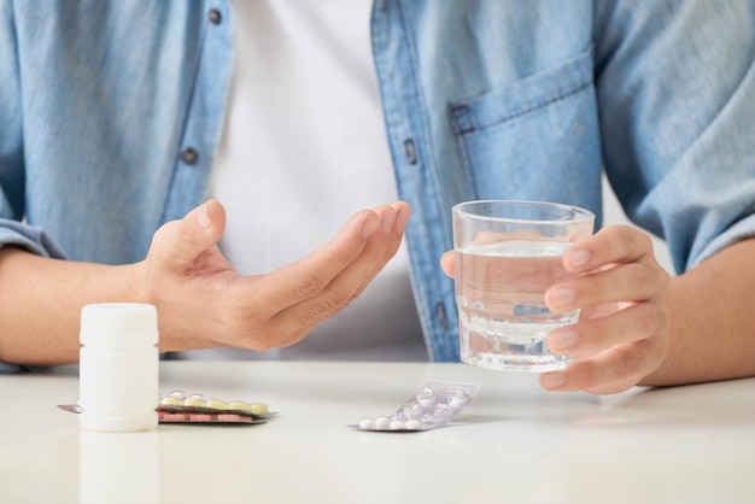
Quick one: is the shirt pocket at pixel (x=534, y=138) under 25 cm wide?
yes
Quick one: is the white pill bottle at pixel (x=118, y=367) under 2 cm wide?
no
